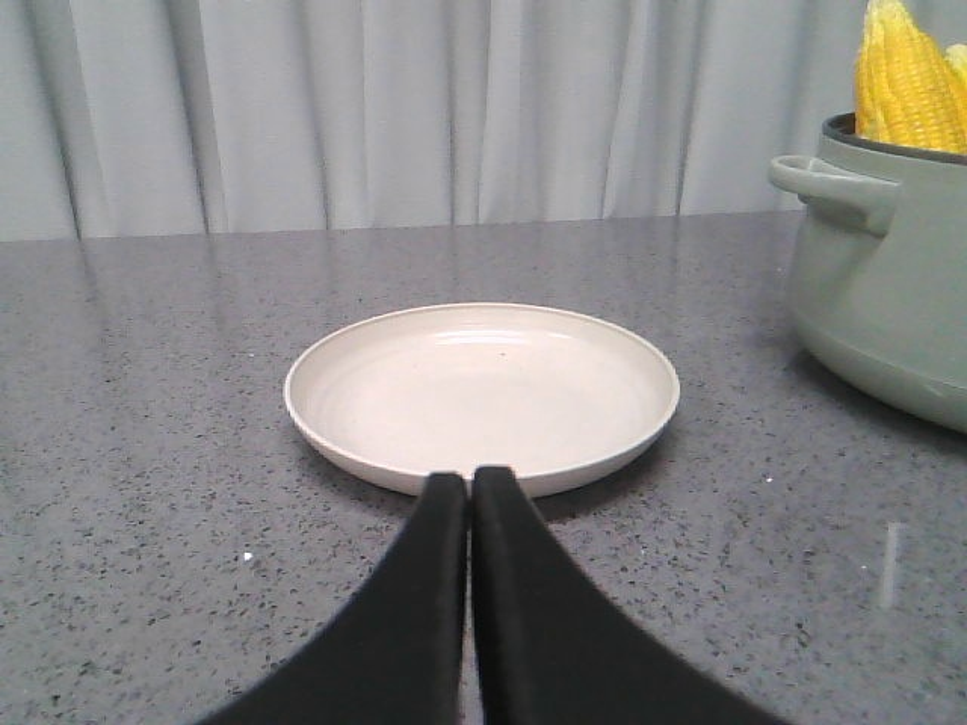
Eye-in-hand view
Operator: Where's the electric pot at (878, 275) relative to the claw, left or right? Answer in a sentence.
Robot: In the photo, the electric pot at (878, 275) is found to the right of the gripper.
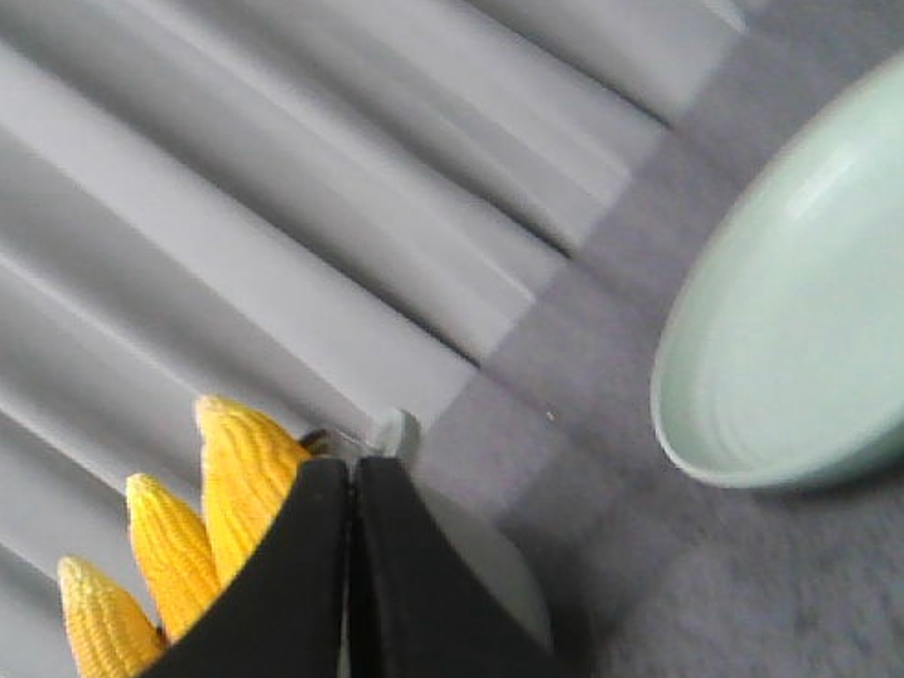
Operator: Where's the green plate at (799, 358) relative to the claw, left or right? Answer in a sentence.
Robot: In the photo, the green plate at (799, 358) is found to the right of the gripper.
